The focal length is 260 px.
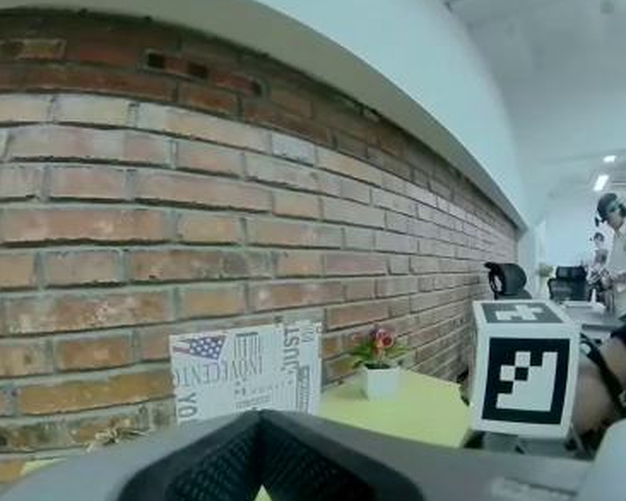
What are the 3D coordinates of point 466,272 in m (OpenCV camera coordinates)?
(0.718, 0.087, 1.172)

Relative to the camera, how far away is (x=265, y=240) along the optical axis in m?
0.454

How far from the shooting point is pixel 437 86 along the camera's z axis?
771mm

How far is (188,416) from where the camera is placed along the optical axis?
11.40 inches

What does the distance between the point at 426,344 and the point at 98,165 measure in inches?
39.86

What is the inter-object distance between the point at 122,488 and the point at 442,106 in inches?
39.29

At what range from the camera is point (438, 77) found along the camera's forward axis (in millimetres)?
808

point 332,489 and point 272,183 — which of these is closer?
point 332,489

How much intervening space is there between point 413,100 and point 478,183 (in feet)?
2.813

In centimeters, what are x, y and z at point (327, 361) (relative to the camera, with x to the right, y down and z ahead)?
(3.8, 23.8, 53.1)

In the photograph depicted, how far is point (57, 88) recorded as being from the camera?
0.777 feet

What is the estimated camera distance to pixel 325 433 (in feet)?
0.262

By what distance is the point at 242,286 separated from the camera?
0.412m

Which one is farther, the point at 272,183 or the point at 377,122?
the point at 377,122

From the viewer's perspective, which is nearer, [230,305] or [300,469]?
[300,469]

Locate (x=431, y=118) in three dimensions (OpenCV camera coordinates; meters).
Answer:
(0.343, -0.372, 0.702)

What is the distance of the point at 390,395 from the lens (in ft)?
1.576

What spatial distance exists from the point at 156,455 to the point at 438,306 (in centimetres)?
102.8

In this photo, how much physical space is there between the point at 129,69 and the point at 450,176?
1.191m

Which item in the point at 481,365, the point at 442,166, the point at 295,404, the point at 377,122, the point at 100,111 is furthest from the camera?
the point at 442,166

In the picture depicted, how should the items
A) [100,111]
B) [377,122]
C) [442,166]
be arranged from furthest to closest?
[442,166]
[377,122]
[100,111]

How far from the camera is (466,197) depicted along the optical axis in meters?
1.244

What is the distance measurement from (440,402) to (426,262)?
51.0 cm
